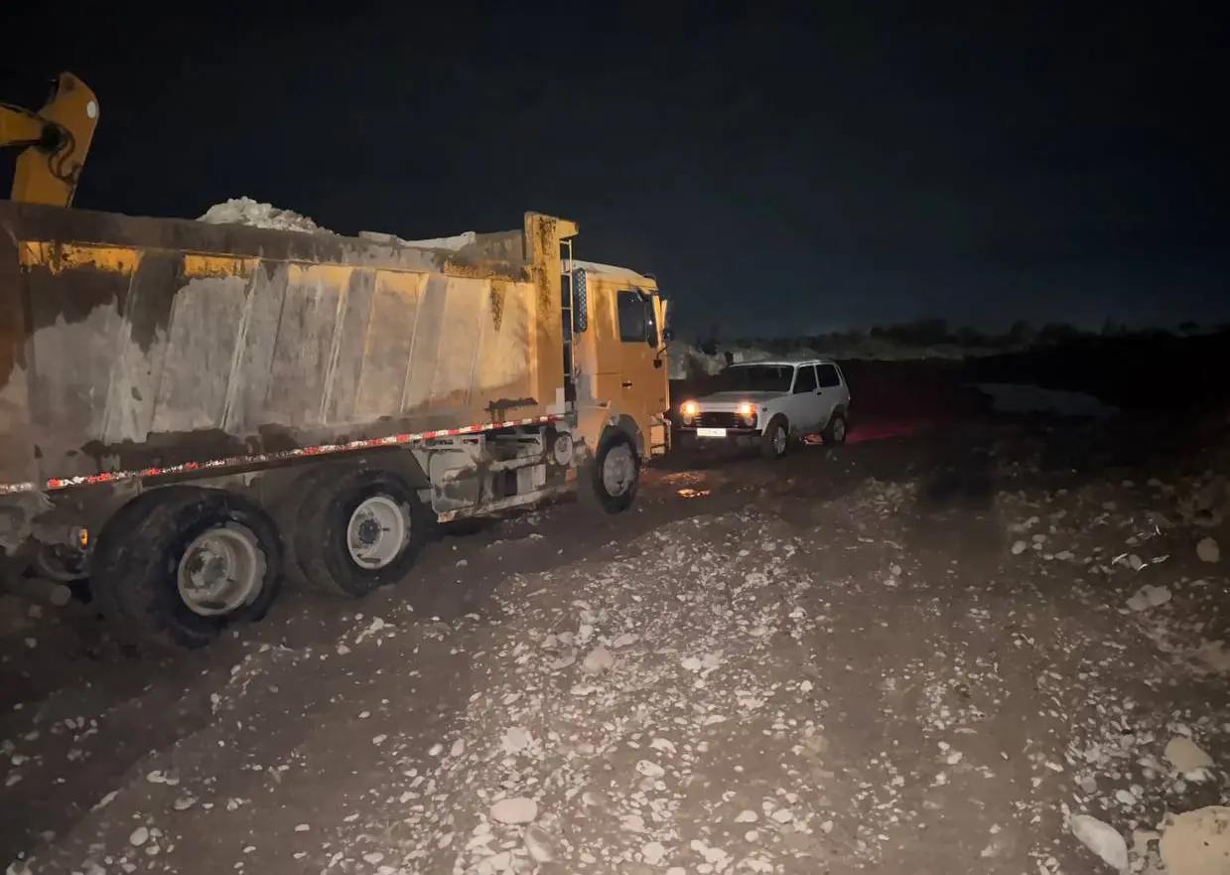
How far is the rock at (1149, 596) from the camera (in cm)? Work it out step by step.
Opposite edges: (1126, 603), (1170, 590)
True span ~ 32.7 cm
Span in pixels = sqrt((1170 - 1126)**2 + (603 - 590)**2) = 46 px
Focal length ~ 870 px
Depth = focal length * true span / span in pixels = 870 * 32.7 / 46 = 618.5 cm
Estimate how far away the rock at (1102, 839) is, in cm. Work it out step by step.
Opposite edges: (1070, 816), (1129, 864)
True span ~ 33.9 cm
Span in pixels = sqrt((1129 - 1070)**2 + (864 - 816)**2) = 76 px
Depth = focal length * true span / span in pixels = 870 * 33.9 / 76 = 388.1 cm
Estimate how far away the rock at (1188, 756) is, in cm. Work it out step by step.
Opposite edges: (1172, 737), (1206, 769)
True span ~ 24.2 cm
Span in pixels = sqrt((1206 - 1172)**2 + (769 - 737)**2) = 47 px
Depth = focal length * true span / span in pixels = 870 * 24.2 / 47 = 448.0 cm
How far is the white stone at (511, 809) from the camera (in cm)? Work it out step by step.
Opposite edges: (490, 810), (538, 810)
True span ~ 22.2 cm
Span in pixels = 538 - 490 = 48 px
Depth = focal length * true span / span in pixels = 870 * 22.2 / 48 = 402.4 cm
